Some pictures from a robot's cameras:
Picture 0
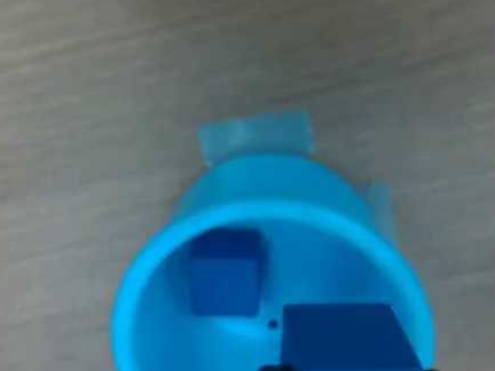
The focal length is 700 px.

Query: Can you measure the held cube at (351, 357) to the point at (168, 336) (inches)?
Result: I get 5 inches.
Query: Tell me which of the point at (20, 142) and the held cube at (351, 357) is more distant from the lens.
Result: The point at (20, 142), by depth.
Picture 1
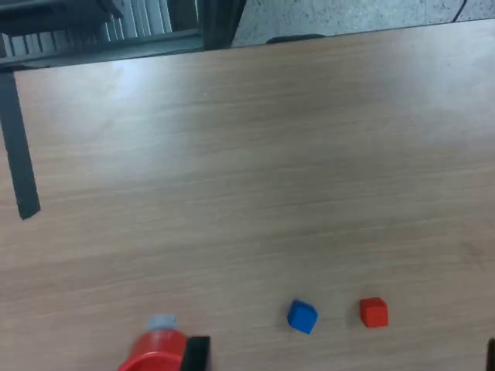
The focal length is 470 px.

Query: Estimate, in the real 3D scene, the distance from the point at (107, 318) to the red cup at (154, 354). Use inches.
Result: roughly 4 inches
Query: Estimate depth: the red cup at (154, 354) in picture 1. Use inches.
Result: About 19 inches from the camera.
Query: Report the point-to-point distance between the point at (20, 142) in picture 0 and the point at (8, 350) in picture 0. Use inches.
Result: About 4 inches, straight-line.
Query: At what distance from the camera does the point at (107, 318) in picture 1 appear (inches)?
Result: 22 inches from the camera.
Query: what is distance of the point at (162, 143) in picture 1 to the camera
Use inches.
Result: About 21 inches.
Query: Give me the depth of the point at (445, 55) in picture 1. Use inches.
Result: The camera is 21 inches from the point at (445, 55) in picture 1.
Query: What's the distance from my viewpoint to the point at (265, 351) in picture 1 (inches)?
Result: Roughly 22 inches.
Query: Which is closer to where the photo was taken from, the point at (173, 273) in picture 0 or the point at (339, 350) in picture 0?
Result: The closer one is the point at (339, 350) in picture 0.
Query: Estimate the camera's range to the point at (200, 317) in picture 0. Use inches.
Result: The depth is 11 inches.
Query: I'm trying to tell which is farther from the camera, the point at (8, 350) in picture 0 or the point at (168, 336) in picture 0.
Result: The point at (8, 350) in picture 0, it's more distant.
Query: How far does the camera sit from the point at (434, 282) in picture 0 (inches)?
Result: I'd estimate 12 inches.
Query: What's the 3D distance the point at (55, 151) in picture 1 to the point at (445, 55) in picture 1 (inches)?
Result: I'd say 18 inches.
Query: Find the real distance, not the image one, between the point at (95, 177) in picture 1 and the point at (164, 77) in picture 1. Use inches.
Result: Around 5 inches.
